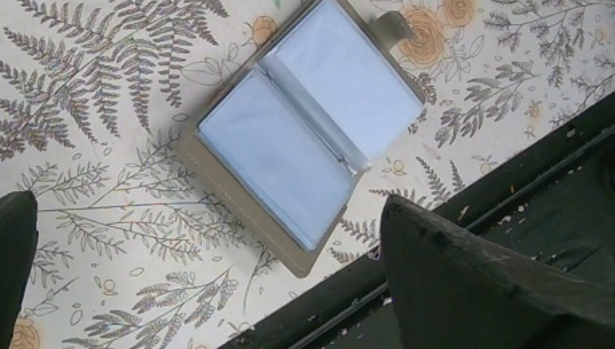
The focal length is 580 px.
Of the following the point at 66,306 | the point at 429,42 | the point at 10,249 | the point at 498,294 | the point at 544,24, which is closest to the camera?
the point at 498,294

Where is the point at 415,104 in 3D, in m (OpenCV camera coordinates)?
(0.066, -0.044, 0.376)

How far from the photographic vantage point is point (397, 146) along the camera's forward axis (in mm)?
393

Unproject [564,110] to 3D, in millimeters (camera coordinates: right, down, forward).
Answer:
(190, -50, 465)

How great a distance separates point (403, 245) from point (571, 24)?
403 millimetres

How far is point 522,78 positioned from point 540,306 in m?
0.393

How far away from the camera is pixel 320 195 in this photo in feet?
1.115

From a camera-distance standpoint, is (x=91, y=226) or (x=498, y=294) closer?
(x=498, y=294)

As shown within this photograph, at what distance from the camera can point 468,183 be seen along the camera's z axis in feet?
1.380

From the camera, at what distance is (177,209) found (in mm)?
321

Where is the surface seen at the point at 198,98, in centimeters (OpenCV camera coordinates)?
(-6.4, -4.4, 32.8)

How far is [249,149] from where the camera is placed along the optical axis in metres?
0.316

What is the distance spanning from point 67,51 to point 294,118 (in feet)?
0.442

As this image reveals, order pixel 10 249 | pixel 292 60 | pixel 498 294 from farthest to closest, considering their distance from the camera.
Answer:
pixel 292 60, pixel 10 249, pixel 498 294

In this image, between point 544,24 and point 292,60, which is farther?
point 544,24

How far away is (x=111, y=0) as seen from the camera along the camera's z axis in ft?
0.998

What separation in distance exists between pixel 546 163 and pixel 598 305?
1.303ft

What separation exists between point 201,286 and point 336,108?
0.434 feet

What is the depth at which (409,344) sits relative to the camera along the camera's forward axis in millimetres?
134

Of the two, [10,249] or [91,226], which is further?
[91,226]

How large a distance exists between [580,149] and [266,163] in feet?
0.909

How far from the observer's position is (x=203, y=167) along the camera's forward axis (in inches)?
11.76

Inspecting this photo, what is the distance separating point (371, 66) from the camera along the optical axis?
0.362m
